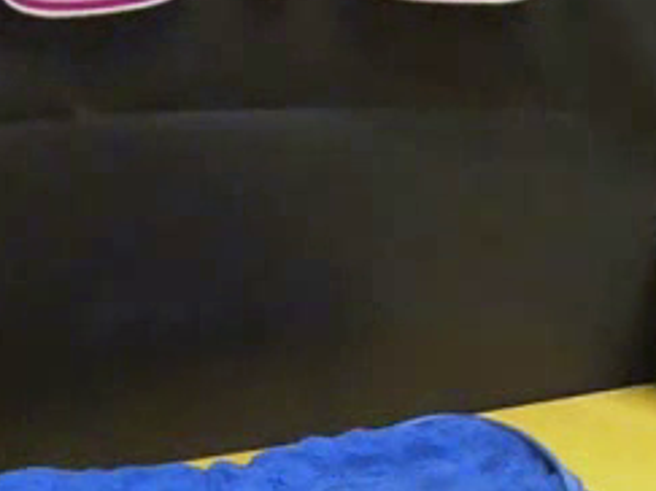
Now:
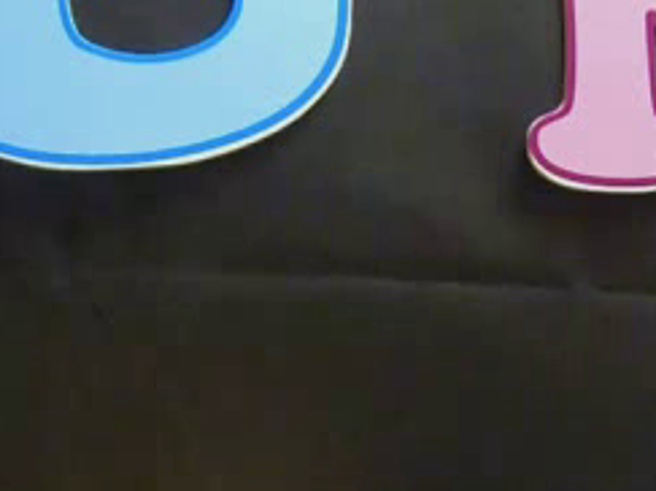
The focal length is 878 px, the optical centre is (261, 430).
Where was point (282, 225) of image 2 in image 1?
out of view
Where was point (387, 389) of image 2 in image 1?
out of view
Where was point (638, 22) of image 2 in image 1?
out of view
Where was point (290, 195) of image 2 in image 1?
out of view
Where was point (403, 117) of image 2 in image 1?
out of view
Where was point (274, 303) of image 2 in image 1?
out of view
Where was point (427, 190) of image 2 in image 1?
out of view
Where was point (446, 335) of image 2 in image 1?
out of view
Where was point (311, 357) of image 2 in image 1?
out of view
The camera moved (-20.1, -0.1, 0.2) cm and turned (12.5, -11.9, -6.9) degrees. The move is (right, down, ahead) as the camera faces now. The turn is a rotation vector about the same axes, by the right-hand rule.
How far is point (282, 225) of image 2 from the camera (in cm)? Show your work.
In image 1: out of view, so can't triangulate
Estimated depth ≈ 54.5 cm
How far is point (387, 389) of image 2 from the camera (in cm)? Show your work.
In image 1: out of view, so can't triangulate
Estimated depth ≈ 58.2 cm
